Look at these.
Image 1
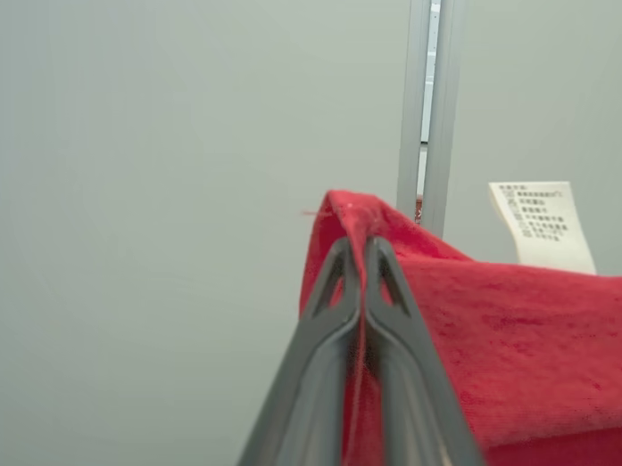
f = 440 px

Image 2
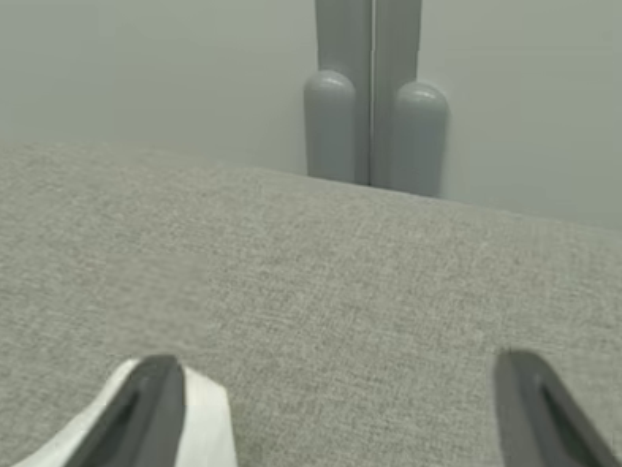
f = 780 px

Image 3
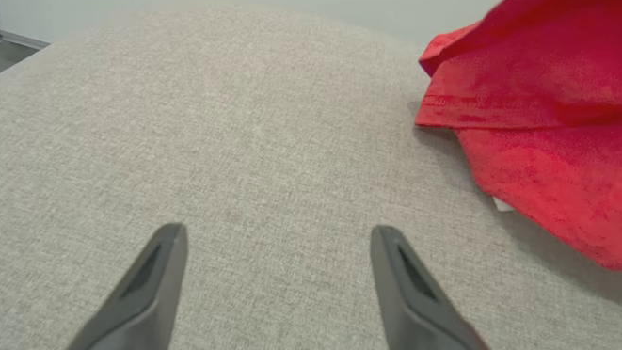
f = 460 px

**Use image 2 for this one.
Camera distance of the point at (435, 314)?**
The range from the camera to the point at (435, 314) is 23.4 centimetres.

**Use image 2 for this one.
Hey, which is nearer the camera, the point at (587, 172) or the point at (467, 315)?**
In the comparison between the point at (587, 172) and the point at (467, 315), the closer to the camera is the point at (467, 315).

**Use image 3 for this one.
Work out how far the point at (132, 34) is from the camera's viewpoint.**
The point at (132, 34) has a depth from the camera of 37.6 centimetres.

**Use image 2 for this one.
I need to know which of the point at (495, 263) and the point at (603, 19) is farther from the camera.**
Given the point at (495, 263) and the point at (603, 19), the farther one from the lens is the point at (603, 19).

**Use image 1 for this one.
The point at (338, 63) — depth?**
The camera sees the point at (338, 63) at a depth of 62.2 centimetres.

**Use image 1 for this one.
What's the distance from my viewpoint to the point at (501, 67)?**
The distance from the camera to the point at (501, 67) is 63.2 centimetres.

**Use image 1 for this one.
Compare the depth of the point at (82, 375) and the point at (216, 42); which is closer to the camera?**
Between the point at (82, 375) and the point at (216, 42), the lens is nearest to the point at (216, 42).

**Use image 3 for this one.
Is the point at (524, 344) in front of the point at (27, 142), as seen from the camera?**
Yes

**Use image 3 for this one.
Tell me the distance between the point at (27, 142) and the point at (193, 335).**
The actual distance between the point at (27, 142) and the point at (193, 335) is close to 15.3 centimetres.

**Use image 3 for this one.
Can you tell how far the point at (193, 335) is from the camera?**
The point at (193, 335) is at a depth of 17.1 centimetres.

